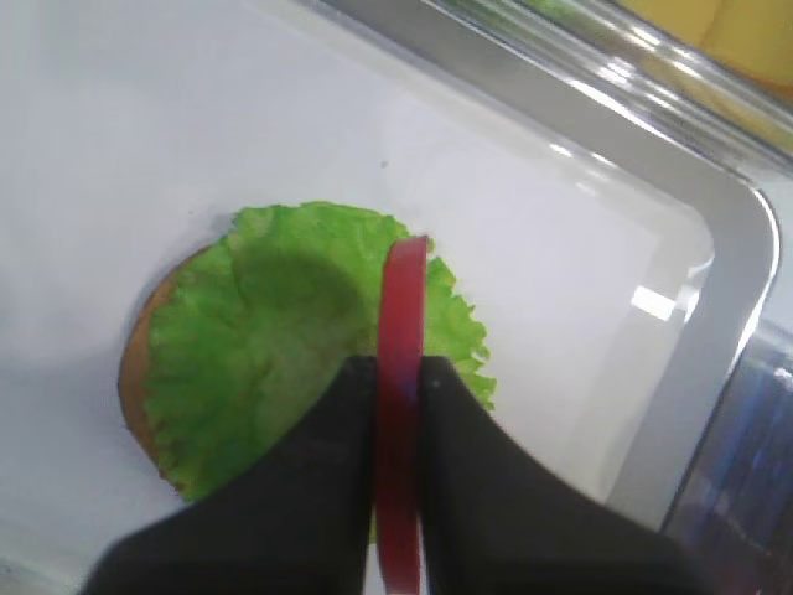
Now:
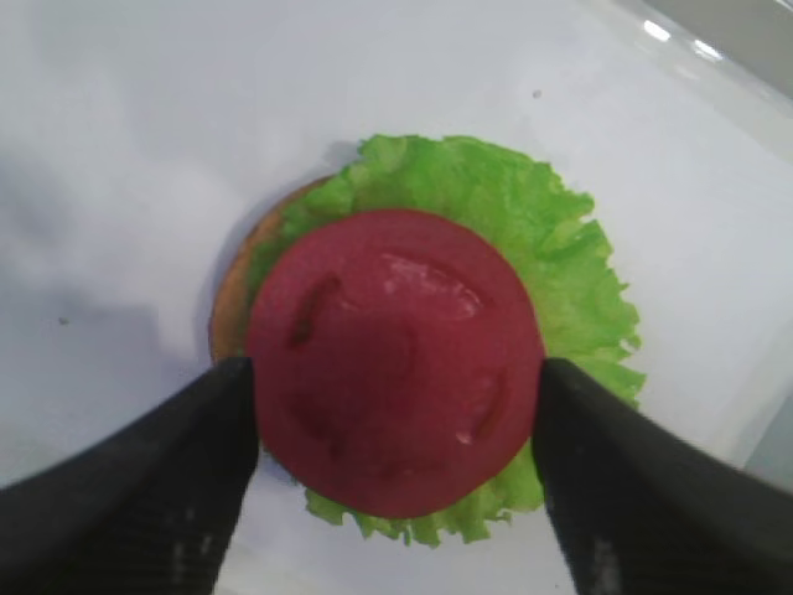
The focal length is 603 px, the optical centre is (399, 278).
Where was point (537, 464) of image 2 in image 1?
on the gripper
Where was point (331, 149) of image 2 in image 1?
[217, 220]
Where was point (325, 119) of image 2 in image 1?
[209, 196]
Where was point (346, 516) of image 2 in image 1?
hidden
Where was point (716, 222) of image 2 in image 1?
[546, 250]
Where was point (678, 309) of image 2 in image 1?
[526, 325]
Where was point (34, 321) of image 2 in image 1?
out of view
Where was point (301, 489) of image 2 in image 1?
hidden
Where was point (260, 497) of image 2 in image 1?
hidden
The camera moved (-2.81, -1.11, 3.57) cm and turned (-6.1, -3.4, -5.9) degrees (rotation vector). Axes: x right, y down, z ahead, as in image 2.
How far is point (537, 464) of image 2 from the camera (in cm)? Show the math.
Match in image 1: it moves with the camera, so can't triangulate
Estimated depth: about 12.1 cm
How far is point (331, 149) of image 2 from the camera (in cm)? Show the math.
Match in image 1: (217, 220)
Lens distortion: small
With the camera's turn undone = (217, 220) rotated by (6.1, 3.4, 5.9) degrees = (263, 139)
Parallax in x = 263 - 331 = -68 px
Pixels from centre = 263 - 399 = -136 px
Depth = (focal length * move right - pixels from centre * move ahead) / parallax = (603 * (-2.81) - (-136) * 3.57) / (-68) = (-1694.43 - (-485.52)) / (-68) = -1208.91 / (-68) = 17.8 cm
